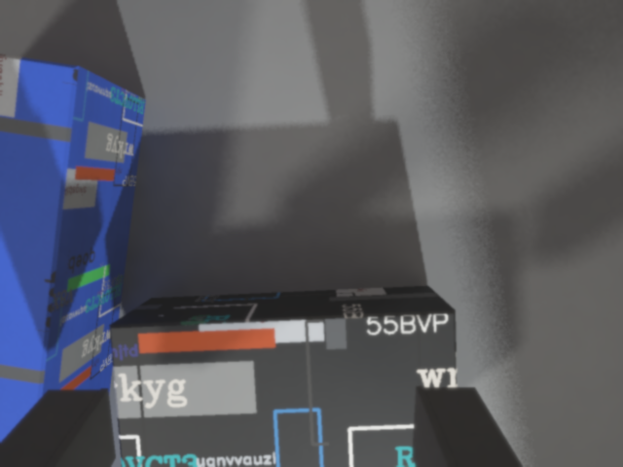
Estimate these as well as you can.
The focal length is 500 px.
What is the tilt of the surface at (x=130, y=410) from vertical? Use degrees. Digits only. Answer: 90
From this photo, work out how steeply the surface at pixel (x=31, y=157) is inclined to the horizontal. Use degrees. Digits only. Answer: 0
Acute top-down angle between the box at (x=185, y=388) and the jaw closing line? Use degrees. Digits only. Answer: 3
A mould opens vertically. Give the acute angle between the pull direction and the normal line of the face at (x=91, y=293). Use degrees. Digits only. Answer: 90
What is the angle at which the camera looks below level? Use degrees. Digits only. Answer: 85
